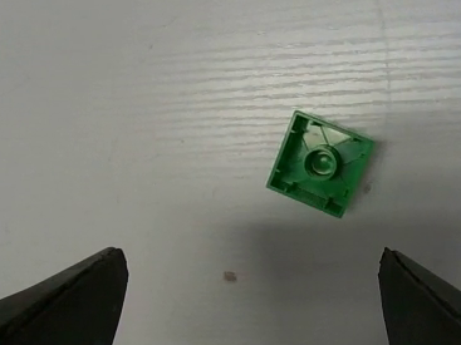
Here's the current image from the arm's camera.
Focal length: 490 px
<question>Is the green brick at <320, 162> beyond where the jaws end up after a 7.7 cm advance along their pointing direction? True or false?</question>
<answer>false</answer>
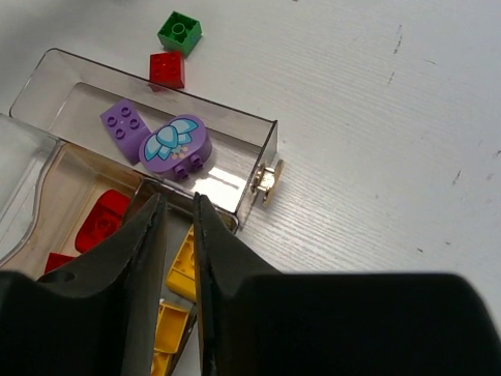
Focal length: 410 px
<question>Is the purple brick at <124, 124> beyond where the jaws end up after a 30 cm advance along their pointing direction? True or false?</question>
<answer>false</answer>
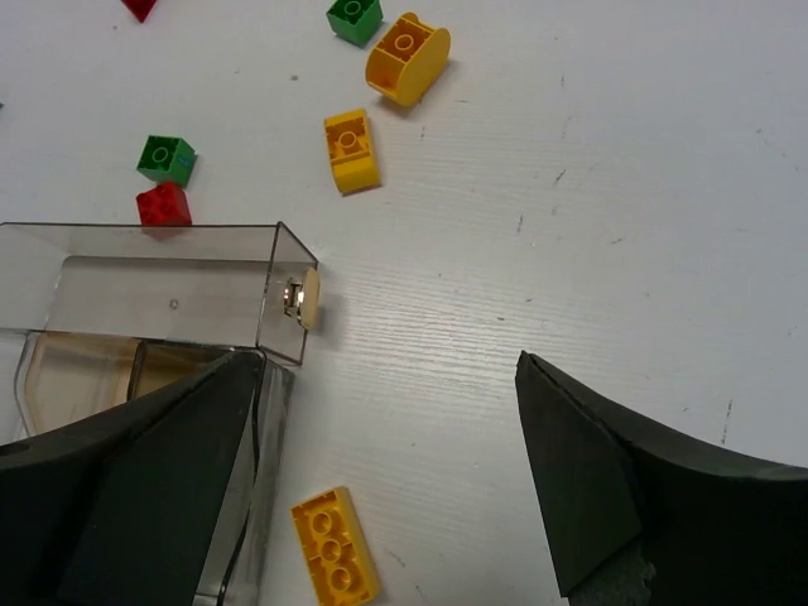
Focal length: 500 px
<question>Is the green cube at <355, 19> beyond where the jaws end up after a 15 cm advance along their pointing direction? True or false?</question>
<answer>true</answer>
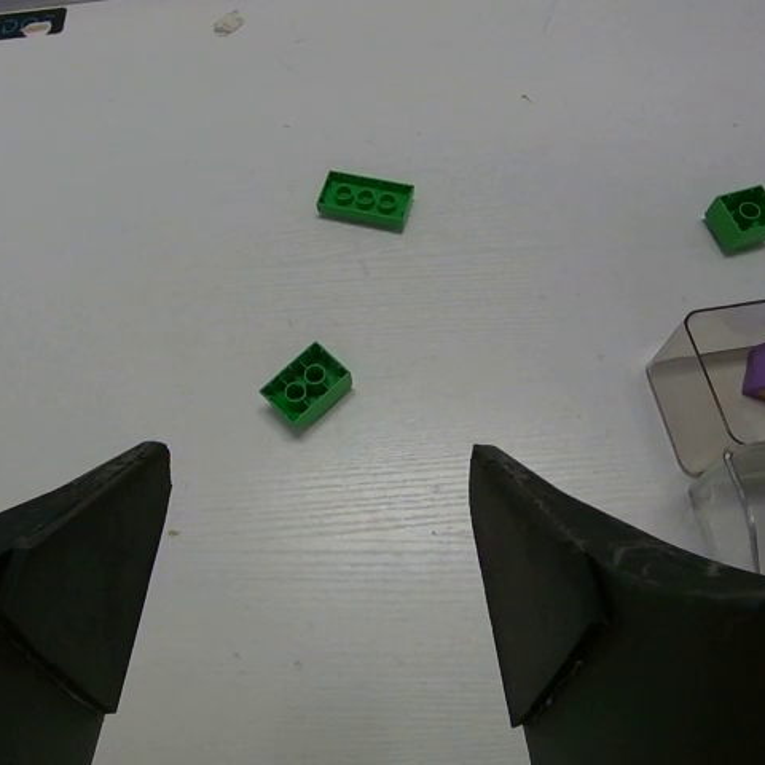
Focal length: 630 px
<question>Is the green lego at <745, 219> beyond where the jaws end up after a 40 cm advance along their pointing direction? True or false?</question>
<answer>false</answer>
